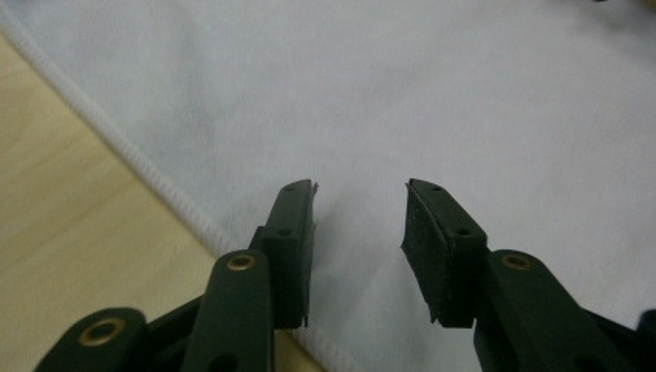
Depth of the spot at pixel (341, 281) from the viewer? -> 12 centimeters.
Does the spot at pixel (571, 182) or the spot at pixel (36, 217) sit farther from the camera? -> The spot at pixel (571, 182), I'd say.
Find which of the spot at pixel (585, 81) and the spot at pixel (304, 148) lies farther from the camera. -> Farther: the spot at pixel (585, 81)
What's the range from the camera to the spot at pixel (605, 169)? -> Roughly 19 centimeters from the viewpoint.
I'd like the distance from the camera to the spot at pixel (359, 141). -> 17 centimeters, roughly.
